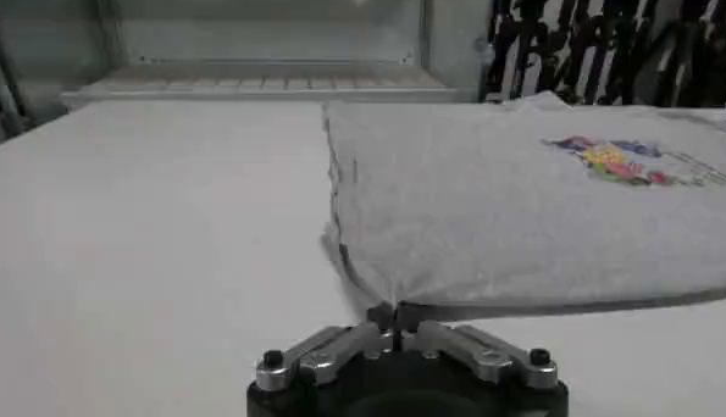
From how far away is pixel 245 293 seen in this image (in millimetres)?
259

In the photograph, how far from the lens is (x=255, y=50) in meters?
1.266

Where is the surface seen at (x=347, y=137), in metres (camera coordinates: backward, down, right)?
(-0.510, -0.089, -0.020)

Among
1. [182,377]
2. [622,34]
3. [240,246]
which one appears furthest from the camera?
[622,34]

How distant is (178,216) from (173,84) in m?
0.837

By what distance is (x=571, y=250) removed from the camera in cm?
30.6

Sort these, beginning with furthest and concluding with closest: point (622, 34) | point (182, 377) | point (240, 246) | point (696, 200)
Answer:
point (622, 34)
point (696, 200)
point (240, 246)
point (182, 377)

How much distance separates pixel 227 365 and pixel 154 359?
0.040 meters

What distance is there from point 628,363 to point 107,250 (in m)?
0.348

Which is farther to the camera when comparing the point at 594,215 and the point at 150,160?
the point at 150,160

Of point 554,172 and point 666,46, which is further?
point 666,46

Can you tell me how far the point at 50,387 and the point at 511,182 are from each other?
39.3 cm

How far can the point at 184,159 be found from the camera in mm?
444

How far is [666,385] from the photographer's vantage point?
0.204m

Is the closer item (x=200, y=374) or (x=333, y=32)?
(x=200, y=374)

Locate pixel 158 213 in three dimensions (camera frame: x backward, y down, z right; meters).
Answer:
(-0.343, 0.005, -0.174)

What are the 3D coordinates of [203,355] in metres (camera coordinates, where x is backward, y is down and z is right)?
(-0.216, 0.079, -0.086)

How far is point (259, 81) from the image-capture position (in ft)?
3.546

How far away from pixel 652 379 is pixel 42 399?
0.307 metres

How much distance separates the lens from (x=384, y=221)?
0.336 metres

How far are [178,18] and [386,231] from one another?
1.187 meters

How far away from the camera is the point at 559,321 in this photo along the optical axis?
9.46 inches

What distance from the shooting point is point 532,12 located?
1.093m
